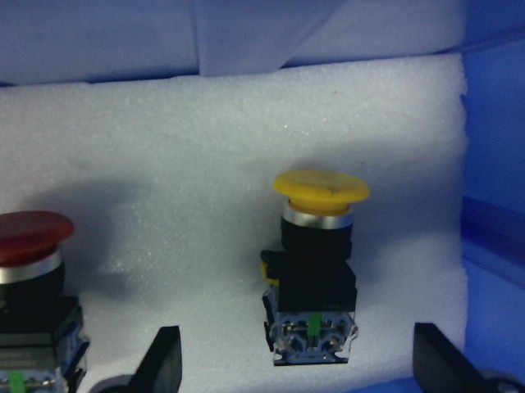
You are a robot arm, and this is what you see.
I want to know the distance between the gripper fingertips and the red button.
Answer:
It measures 11.0 cm.
